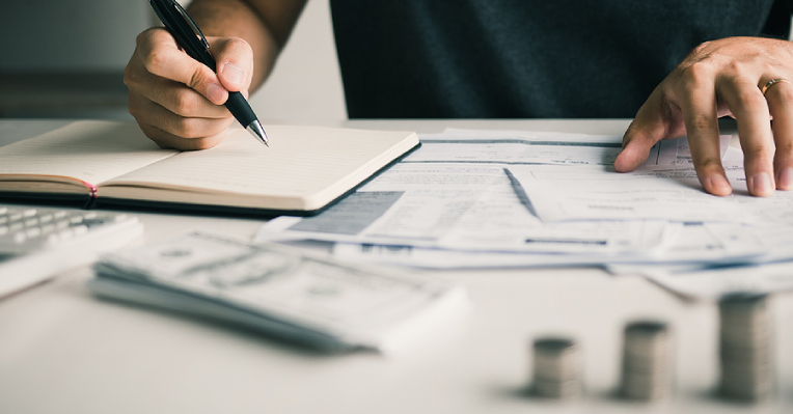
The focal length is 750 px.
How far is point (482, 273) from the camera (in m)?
0.36
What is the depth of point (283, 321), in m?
0.30
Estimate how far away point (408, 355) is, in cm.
30.4
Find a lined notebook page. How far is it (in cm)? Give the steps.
Pixel: (280, 163)
Edge pixels: (112, 182), (417, 141)
Span in pixels = sqrt((417 - 112)^2 + (182 - 141)^2) = 308 px
Physical span ≈ 20.6 cm
Depth = focal length * physical span / span in pixels = 750 * 20.6 / 308 = 50.2 cm
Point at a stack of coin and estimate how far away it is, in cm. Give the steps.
Pixel: (745, 348)
Edge pixels: (743, 295), (747, 401)
Span in pixels = sqrt((747 - 743)^2 + (401 - 295)^2) = 106 px
Physical span ≈ 3.8 cm
Depth = focal length * physical span / span in pixels = 750 * 3.8 / 106 = 26.9 cm
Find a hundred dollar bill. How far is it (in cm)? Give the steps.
Pixel: (281, 293)
Edge pixels: (94, 265), (459, 311)
Span in pixels = sqrt((459 - 94)^2 + (311 - 265)^2) = 368 px
Physical span ≈ 16.0 cm
Depth = focal length * physical span / span in pixels = 750 * 16.0 / 368 = 32.6 cm
